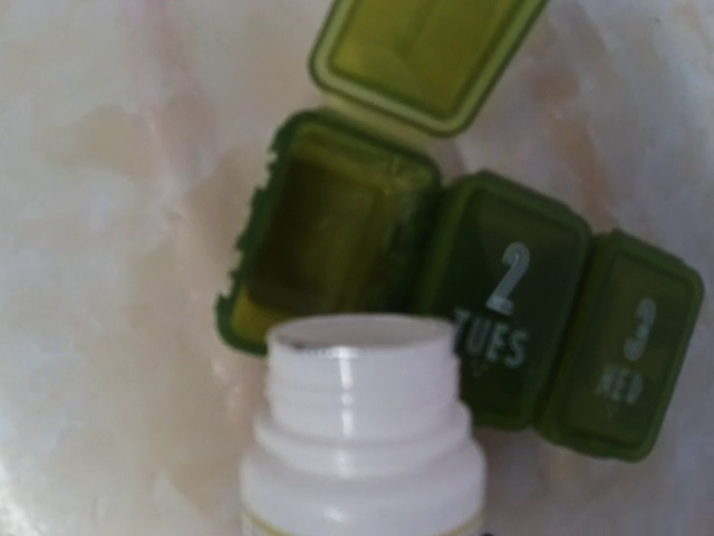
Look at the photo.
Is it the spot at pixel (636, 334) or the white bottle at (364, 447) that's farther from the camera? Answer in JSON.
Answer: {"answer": "spot at pixel (636, 334)"}
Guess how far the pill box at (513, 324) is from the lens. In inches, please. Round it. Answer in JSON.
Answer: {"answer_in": 4}
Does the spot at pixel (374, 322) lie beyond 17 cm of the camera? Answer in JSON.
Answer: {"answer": false}
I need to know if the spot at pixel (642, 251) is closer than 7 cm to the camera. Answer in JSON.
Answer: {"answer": false}
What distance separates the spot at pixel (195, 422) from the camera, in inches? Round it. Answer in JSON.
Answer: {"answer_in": 4}
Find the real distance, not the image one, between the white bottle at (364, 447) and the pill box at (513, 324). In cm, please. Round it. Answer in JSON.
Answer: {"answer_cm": 4}
